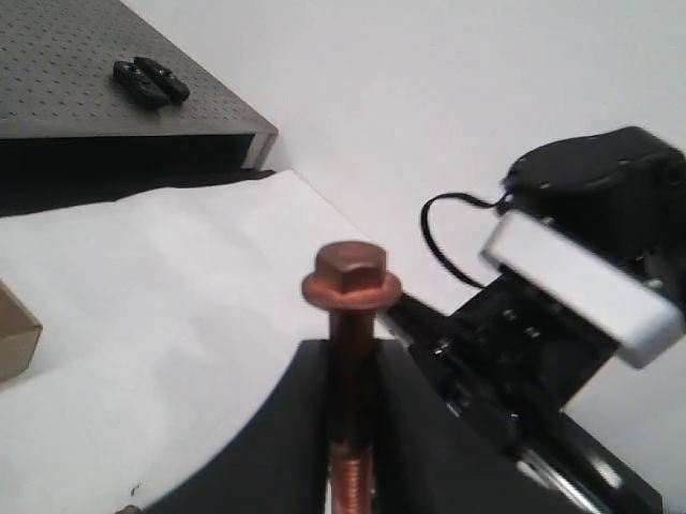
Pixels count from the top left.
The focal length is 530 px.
Camera-wise, point (423, 411) or point (91, 389), which is closer?
point (423, 411)
Which of these is closer to the viewer: the copper bolt @ (351, 322) or point (427, 452)?
point (427, 452)
I'd like the distance from the camera to point (609, 418). (in millimeters)
748
